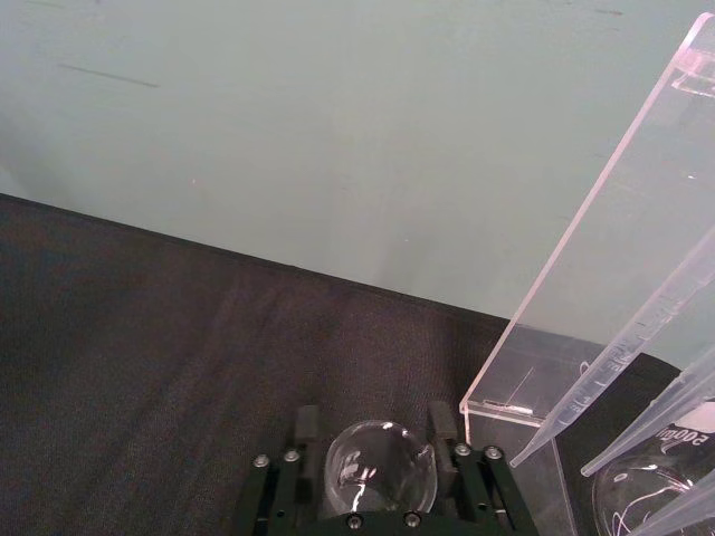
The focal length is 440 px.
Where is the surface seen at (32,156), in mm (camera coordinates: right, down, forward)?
(-437, -152, 589)

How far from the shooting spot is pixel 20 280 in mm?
237

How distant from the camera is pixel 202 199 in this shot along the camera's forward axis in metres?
0.598

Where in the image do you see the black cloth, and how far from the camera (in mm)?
[145,334], 227 mm

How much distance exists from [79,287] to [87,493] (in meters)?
0.114

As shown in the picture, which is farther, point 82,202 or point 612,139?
point 82,202

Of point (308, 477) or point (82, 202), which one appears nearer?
point (308, 477)

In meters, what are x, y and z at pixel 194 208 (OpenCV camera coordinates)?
(-0.224, -0.084, 0.611)

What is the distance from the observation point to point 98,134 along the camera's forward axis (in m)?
0.554

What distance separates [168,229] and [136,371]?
0.477 meters

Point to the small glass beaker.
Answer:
(378, 468)

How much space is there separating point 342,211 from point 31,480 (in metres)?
0.443

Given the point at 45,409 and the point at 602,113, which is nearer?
the point at 45,409

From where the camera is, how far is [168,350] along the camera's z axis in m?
0.223

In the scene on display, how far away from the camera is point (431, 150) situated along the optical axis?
490 millimetres

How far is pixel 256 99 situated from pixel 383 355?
0.365 meters

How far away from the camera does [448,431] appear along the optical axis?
0.464ft

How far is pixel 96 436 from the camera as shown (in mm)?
187

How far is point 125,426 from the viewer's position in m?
0.193
